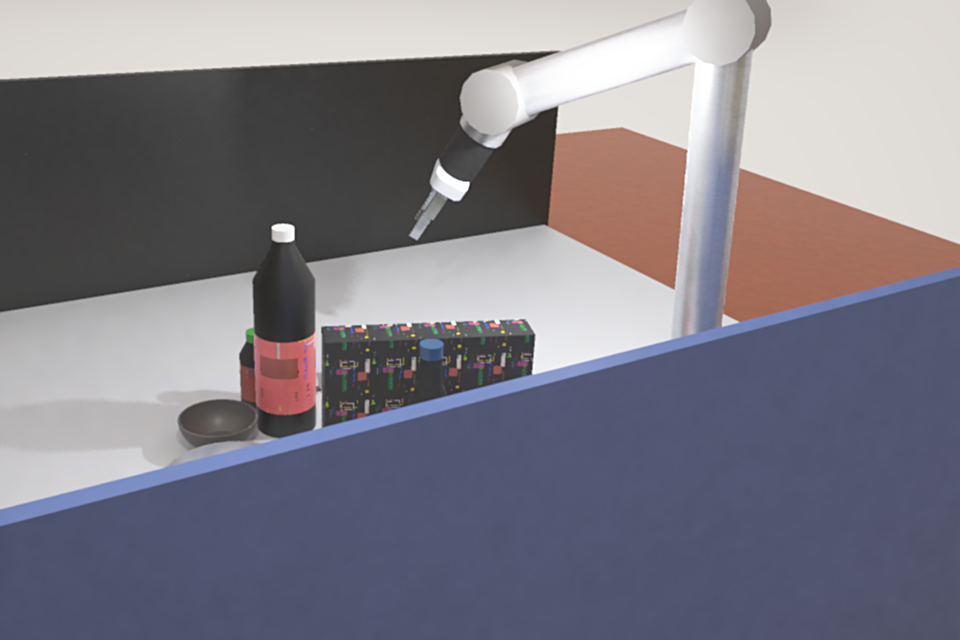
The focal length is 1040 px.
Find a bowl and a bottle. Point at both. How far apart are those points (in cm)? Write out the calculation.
Bowl: at (217, 422), depth ~ 152.6 cm
Bottle: at (284, 339), depth ~ 145.7 cm
Gap across the image ~ 16.6 cm
Depth gap = 152.6 - 145.7 = 6.9 cm
Straight-line distance = sqrt(gap across the image**2 + depth gap**2) = sqrt(16.6**2 + 6.9**2) = 18.0 cm
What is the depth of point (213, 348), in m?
1.781
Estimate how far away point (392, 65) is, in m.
2.118
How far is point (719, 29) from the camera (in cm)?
136.5
